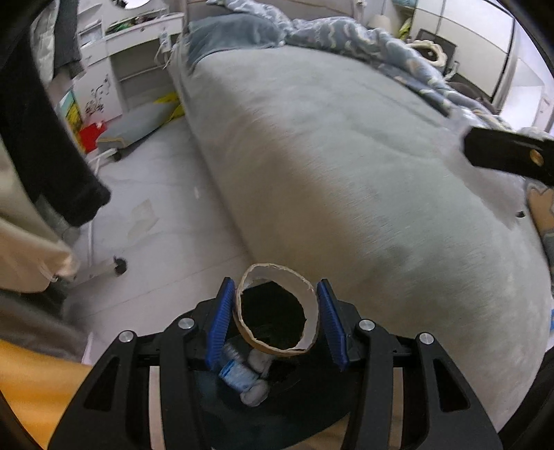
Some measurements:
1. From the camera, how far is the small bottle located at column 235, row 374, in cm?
About 38.3 centimetres from the camera.
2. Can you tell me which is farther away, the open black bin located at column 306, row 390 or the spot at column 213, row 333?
I'd go with the open black bin located at column 306, row 390.
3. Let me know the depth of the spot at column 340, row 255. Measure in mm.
Approximately 200 millimetres.
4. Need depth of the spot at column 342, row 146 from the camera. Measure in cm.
Close to 21.8 centimetres.
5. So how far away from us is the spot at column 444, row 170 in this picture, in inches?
The camera is 8.0 inches from the spot at column 444, row 170.
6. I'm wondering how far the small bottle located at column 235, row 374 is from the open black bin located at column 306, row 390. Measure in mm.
Estimated: 166 millimetres.
